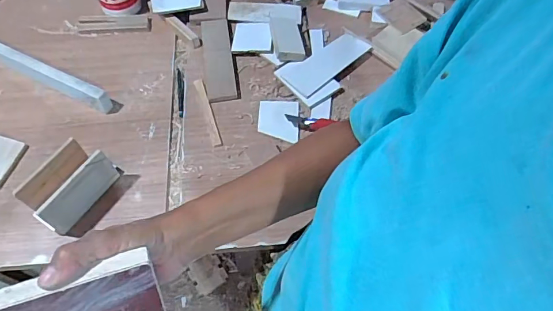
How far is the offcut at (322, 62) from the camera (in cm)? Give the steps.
Edges: (290, 85), (354, 36)
True span ≈ 14.8 cm
Span in the image = √((354 − 290)² + (85 − 36)²) = 81 px
Focal length ≈ 420 px
Distance from the camera = focal length × true span / span in the image = 420 × 14.8 / 81 = 76.7 cm
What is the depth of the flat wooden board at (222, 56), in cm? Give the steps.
Edges: (212, 20), (223, 101)
True span ≈ 15.0 cm
Span in the image = √((223 − 212)² + (101 − 20)²) = 82 px
Distance from the camera = focal length × true span / span in the image = 420 × 15.0 / 82 = 76.8 cm
